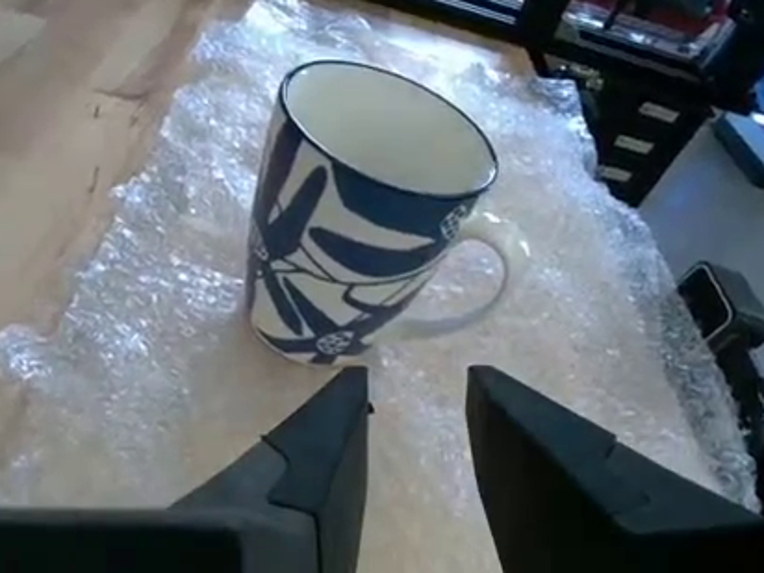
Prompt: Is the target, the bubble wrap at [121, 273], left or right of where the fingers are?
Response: left

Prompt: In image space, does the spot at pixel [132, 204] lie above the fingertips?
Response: yes

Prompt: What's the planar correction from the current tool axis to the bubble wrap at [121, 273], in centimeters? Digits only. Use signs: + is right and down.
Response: -11.3, 2.7

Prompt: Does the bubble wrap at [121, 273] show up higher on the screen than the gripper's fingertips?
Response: yes

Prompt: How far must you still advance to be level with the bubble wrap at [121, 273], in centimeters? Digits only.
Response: 16.1

